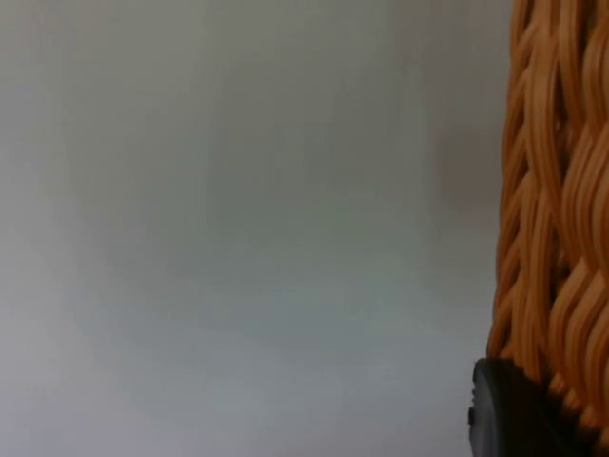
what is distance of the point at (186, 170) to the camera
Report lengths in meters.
~0.207 m

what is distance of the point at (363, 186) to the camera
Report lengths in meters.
~0.237 m

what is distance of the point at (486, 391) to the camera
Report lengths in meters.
~0.123 m

